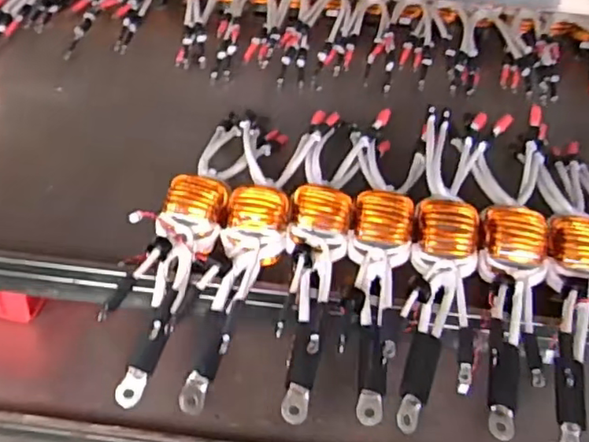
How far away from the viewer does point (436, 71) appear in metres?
0.963

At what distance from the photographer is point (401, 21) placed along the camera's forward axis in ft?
3.652

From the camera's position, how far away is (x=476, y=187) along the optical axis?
738mm

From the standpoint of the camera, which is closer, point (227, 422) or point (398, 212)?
point (398, 212)

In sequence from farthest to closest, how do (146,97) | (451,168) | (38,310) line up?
(38,310) → (146,97) → (451,168)

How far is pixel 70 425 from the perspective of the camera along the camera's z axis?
0.934 meters

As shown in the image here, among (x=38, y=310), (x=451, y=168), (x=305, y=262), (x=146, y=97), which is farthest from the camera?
(x=38, y=310)

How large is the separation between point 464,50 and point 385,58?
0.139 metres

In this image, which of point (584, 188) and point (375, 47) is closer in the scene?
point (584, 188)

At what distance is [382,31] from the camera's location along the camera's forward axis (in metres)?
1.003

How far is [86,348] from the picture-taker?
994 millimetres

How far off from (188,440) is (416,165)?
1.802 ft

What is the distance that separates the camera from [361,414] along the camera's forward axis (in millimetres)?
572

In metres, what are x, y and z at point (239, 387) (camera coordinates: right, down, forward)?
(-0.093, 0.280, 1.002)

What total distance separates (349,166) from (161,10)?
1.998 feet

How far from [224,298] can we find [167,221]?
0.359 feet

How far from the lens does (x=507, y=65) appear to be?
995 mm

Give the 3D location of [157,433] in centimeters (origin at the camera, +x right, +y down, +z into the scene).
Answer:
(-21.5, 33.5, 93.1)

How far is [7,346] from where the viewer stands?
1.017 metres

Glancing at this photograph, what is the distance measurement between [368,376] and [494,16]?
780mm

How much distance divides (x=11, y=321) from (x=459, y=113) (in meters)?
0.823

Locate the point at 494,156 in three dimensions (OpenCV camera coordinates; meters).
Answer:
(0.291, -0.094, 0.876)

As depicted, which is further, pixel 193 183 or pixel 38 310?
pixel 38 310
